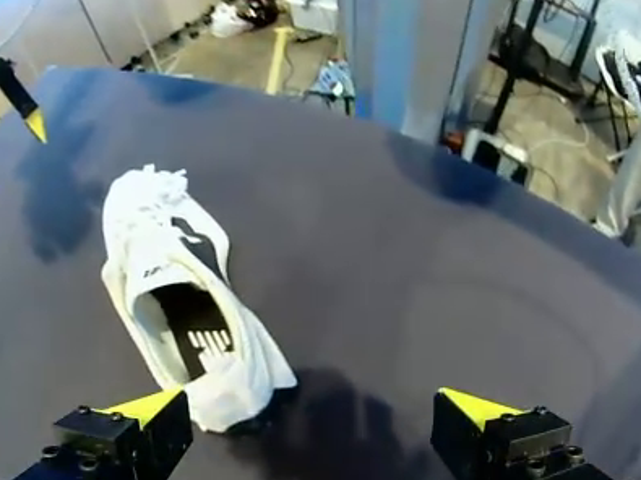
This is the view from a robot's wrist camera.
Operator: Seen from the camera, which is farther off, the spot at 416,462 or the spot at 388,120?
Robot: spot at 388,120
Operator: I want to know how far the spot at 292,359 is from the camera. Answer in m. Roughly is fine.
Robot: 0.28
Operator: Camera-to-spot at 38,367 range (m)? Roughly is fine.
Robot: 0.27
